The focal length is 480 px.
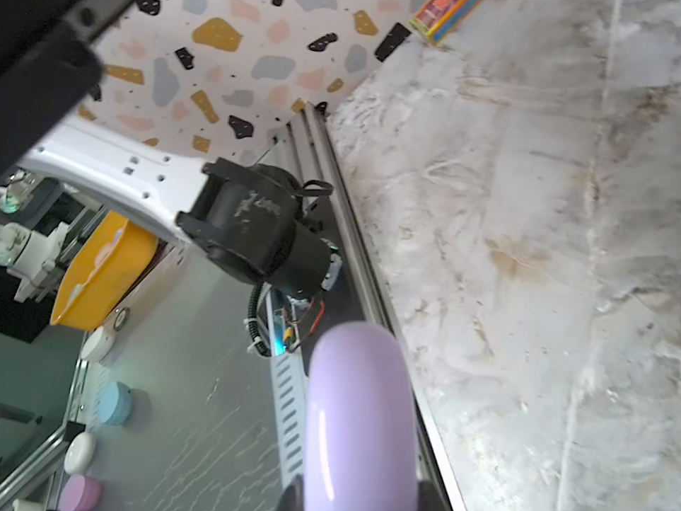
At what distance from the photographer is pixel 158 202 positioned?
0.406 metres

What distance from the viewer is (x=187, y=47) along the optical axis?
0.636m

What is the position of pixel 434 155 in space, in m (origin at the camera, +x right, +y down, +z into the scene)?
(0.094, -0.093, 0.464)

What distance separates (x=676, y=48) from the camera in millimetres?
335

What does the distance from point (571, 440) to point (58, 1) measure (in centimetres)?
30.8

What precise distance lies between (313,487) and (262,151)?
70.0 cm

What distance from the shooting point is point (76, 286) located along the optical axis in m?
0.890

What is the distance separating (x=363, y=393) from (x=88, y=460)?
0.687 meters

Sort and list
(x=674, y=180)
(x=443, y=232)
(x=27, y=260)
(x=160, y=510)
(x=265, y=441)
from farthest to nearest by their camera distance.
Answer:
1. (x=27, y=260)
2. (x=160, y=510)
3. (x=265, y=441)
4. (x=443, y=232)
5. (x=674, y=180)

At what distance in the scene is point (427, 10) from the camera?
1.834 feet

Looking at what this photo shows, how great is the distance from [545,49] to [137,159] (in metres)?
0.378

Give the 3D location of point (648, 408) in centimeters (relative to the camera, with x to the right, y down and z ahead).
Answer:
(16.8, 7.7, 25.5)

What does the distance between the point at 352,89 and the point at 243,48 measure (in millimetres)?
165

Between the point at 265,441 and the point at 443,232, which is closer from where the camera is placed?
the point at 443,232

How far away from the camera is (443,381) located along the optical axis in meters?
0.348

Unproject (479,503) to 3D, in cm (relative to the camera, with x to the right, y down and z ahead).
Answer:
(8.6, 14.2, 29.5)

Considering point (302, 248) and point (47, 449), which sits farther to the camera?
point (47, 449)

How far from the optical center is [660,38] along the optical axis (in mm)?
348

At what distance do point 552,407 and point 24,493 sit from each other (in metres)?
0.780

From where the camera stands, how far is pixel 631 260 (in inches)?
11.54

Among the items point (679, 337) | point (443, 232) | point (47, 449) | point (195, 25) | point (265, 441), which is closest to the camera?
point (679, 337)

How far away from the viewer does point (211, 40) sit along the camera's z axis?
2.088ft

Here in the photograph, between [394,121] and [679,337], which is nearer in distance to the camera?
[679,337]
